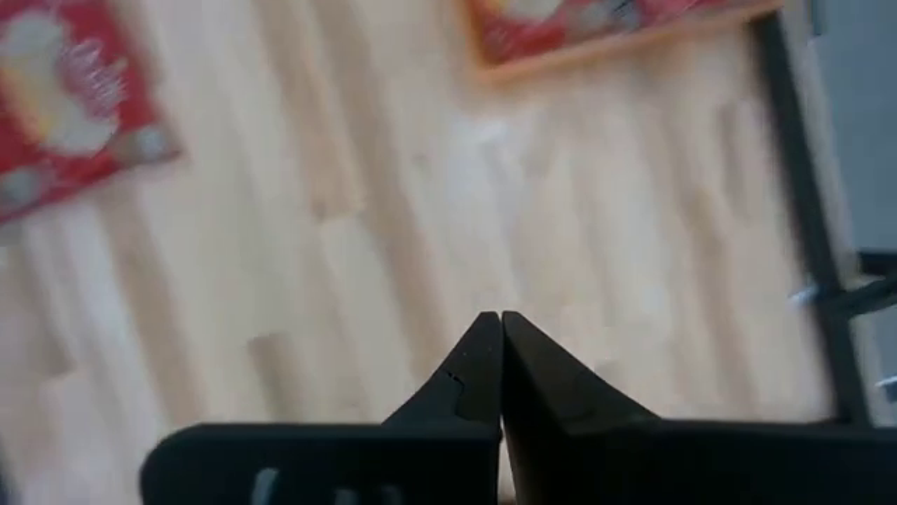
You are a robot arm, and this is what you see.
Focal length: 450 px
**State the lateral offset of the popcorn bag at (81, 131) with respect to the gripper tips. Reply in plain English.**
I need to move sideways to line up with the popcorn bag at (81, 131), and the move is 30.2 centimeters left.

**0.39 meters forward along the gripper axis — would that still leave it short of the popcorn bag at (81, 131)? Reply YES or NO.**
NO

